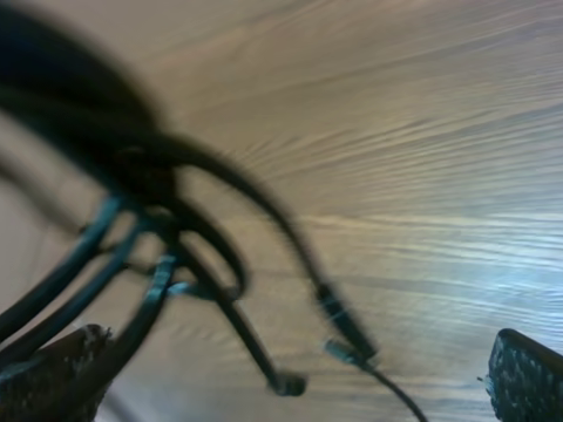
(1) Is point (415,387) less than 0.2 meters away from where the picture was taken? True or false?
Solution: False
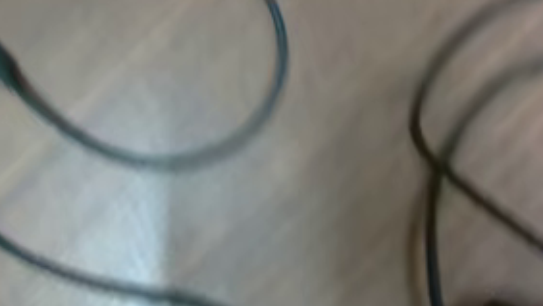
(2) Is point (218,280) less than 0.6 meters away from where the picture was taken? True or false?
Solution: True
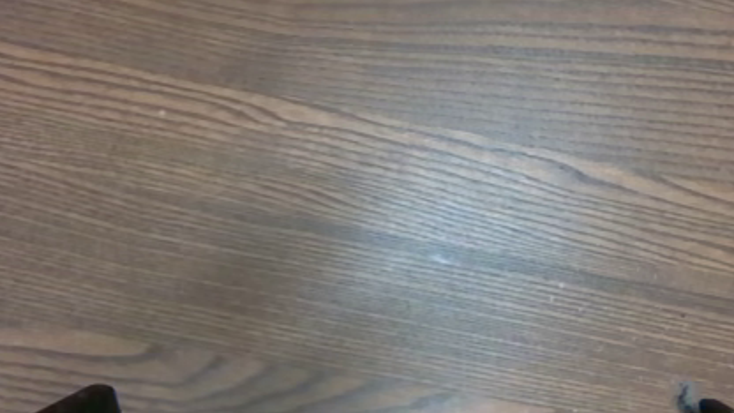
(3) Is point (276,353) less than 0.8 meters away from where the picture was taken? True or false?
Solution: True
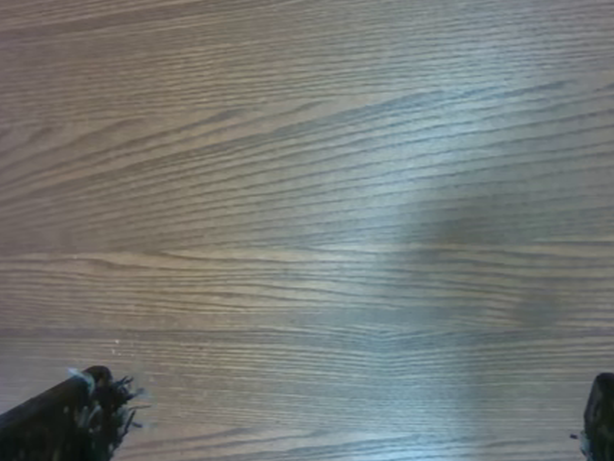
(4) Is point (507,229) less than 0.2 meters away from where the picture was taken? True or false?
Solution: False
